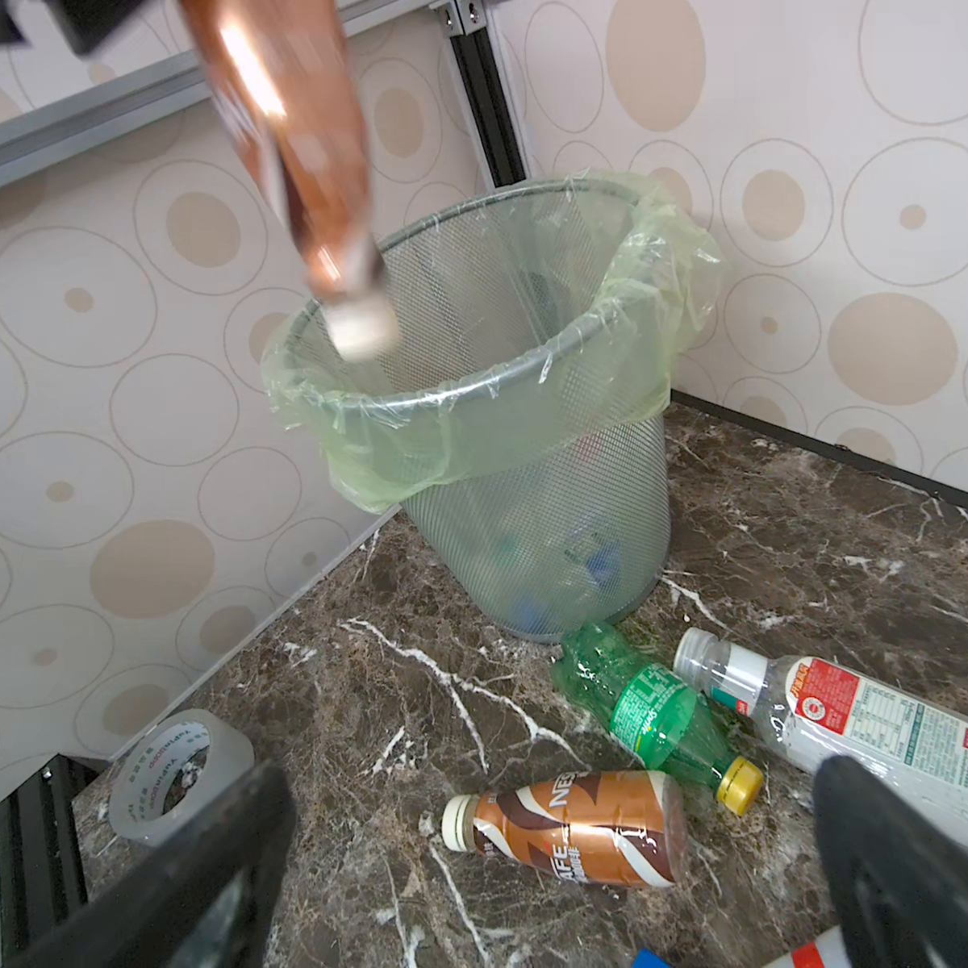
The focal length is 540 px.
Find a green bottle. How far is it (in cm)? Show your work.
Pixel: (647, 707)
Edge pixels: (631, 750), (687, 687)
Size in pixels = √((687 - 631)² + (750 - 687)²) = 84 px
Physical size ≈ 5.4 cm
Depth = focal length · physical size / size in pixels = 540 · 5.4 / 84 = 34.7 cm
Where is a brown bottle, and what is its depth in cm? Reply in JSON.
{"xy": [598, 828], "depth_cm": 32.6}
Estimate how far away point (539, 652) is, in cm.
48.5
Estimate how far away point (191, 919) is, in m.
0.071
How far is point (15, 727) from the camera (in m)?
0.516
